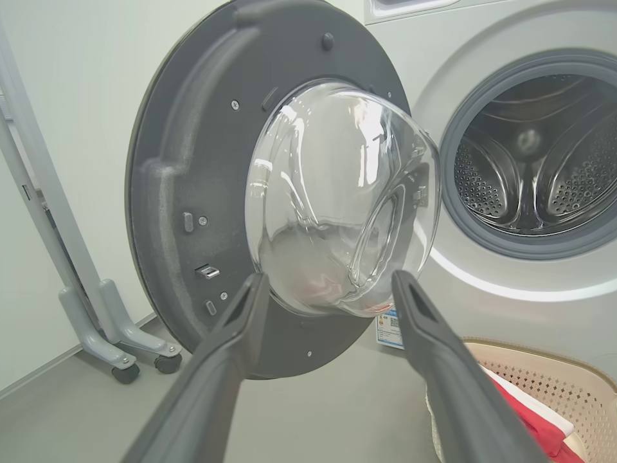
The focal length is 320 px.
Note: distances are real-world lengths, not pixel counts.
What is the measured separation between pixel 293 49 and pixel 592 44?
15.95 inches

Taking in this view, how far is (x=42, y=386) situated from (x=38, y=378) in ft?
0.14

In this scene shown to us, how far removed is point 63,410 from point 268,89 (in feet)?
2.57

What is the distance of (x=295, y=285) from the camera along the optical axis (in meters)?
0.29

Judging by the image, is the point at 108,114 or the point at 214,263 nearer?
the point at 214,263

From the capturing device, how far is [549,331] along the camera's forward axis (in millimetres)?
536

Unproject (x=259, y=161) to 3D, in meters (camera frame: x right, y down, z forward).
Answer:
(-0.041, -0.058, 0.262)

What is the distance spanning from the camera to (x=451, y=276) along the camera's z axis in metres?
0.59

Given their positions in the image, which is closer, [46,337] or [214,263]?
[214,263]

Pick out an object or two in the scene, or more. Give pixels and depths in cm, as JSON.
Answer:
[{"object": "grey wheeled stand", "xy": [106, 321], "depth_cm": 82.2}]

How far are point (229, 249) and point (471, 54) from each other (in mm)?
449

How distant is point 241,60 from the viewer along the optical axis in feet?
0.77

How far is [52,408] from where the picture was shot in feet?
2.15

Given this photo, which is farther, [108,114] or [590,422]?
[108,114]

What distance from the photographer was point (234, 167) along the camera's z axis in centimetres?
25.3

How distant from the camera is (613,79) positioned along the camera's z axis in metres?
0.37

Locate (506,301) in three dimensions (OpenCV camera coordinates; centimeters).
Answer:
(36.2, 12.8, 55.5)

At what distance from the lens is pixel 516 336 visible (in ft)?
1.88
